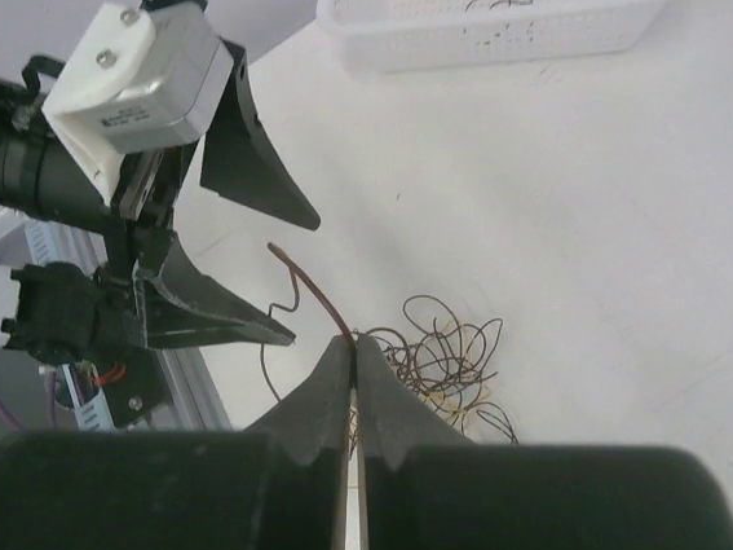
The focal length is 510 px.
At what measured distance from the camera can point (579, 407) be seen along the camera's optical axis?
440mm

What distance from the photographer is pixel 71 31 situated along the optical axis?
23.58 inches

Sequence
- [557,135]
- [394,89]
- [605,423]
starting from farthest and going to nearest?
1. [394,89]
2. [557,135]
3. [605,423]

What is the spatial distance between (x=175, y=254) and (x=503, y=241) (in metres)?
0.362

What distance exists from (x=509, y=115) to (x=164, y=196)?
434 mm

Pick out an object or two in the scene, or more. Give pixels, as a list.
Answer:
- brown strand (313, 289)

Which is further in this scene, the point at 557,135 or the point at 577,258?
the point at 557,135

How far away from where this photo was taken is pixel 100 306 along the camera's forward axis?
502 millimetres

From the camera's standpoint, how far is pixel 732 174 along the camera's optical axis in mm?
471

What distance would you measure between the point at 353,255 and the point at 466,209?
12.7cm

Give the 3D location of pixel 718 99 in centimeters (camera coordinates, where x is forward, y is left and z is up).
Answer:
(49.8, -34.2, 17.1)

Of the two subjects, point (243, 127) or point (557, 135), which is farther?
point (557, 135)

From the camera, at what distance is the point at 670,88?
20.22 inches

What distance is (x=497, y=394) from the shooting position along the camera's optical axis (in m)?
0.460

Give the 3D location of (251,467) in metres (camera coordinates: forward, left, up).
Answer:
(0.033, 0.008, -0.013)

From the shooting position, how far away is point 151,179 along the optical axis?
8.08 inches

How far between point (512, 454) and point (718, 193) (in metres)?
0.544

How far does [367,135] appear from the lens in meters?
0.589
